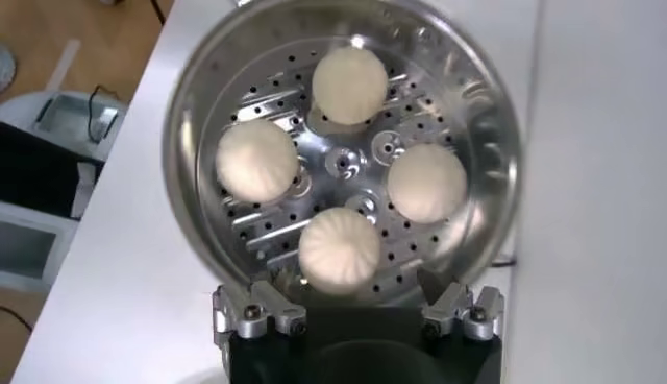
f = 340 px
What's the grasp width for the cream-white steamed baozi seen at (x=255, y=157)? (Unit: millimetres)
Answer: It measures about 73 millimetres.
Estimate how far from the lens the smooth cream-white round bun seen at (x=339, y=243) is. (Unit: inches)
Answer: 11.0 inches from the camera.
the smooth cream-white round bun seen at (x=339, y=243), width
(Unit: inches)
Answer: About 2.7 inches, judging by the image.
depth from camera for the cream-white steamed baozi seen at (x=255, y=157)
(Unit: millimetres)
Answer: 296 millimetres.
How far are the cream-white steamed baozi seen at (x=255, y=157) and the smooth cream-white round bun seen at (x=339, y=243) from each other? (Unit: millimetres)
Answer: About 104 millimetres apart.
